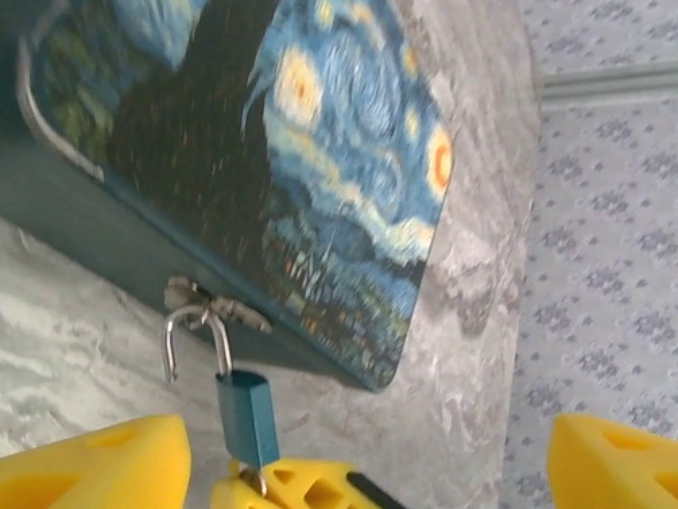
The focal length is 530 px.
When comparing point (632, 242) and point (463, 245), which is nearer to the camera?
point (463, 245)

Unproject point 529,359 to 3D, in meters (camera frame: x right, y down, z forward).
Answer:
(0.261, 0.144, 0.721)

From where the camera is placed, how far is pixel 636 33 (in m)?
0.679

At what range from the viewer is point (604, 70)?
29.99 inches

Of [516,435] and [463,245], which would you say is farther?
[516,435]

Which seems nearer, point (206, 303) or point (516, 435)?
point (206, 303)

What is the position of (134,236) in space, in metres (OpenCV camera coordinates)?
(-0.049, -0.004, 0.128)

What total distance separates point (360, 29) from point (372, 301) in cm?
9.6

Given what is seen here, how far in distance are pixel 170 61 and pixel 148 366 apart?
13.2 cm

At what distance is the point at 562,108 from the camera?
82.1 centimetres

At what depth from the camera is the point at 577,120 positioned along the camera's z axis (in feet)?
2.648

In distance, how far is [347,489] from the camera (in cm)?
15.8

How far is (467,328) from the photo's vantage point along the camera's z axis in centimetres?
53.3

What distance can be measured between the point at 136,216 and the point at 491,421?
0.597 meters

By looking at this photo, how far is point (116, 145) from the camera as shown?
0.105m

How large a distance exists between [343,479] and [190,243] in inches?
3.43

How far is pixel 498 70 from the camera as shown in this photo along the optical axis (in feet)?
1.892
